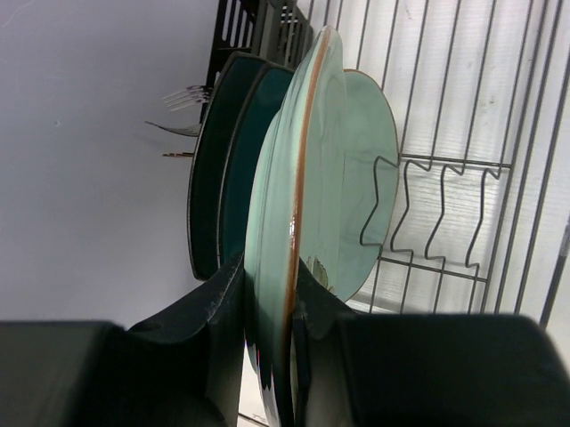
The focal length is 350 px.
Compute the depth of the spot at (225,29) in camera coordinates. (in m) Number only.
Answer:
0.343
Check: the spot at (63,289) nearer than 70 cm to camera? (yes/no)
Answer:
yes
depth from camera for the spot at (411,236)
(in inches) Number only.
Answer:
14.5
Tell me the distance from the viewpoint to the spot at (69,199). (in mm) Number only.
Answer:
303
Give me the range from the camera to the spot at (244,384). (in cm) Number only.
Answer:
45.2
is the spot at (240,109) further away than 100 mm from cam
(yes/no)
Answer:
yes
